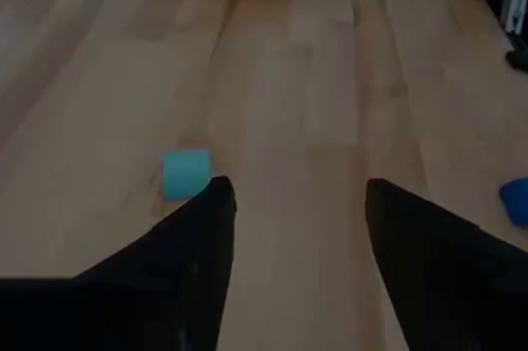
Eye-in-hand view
the small light blue block seen at (186, 163) lateral side	Left.
axial distance tip to the small light blue block seen at (186, 163)	5.4 in.
